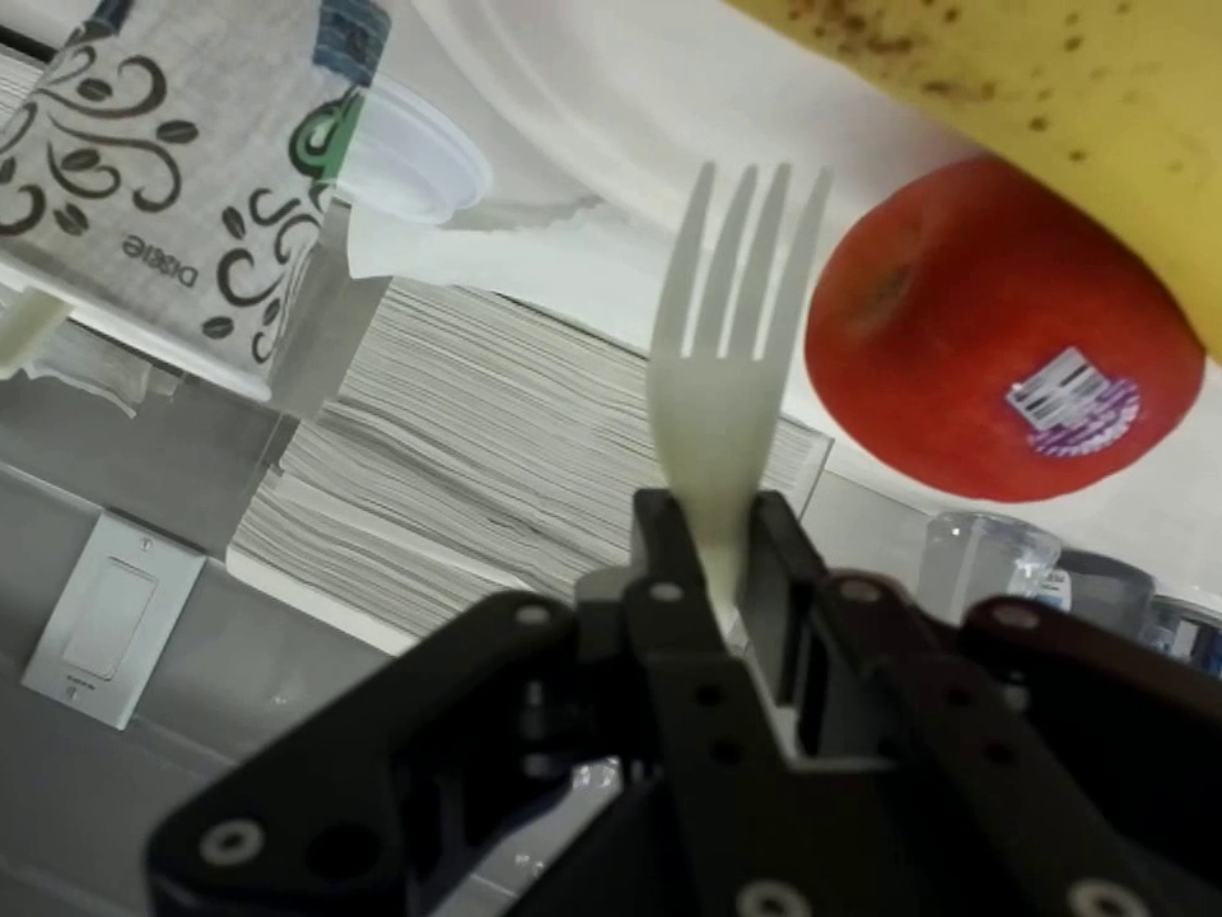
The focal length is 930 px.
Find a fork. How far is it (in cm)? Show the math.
Pixel: (721, 361)
Edge pixels: (647, 377), (779, 404)
Apparent size = √((779 - 647)² + (404 - 377)²) = 135 px
Actual size ≈ 2.3 cm
Depth = focal length · actual size / apparent size = 930 · 2.3 / 135 = 15.8 cm
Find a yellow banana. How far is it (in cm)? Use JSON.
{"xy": [1162, 103], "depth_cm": 13.0}
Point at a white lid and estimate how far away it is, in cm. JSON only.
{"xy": [415, 173], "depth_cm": 32.9}
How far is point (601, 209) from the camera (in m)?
0.323
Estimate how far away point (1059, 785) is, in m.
0.083
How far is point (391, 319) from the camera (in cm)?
48.7
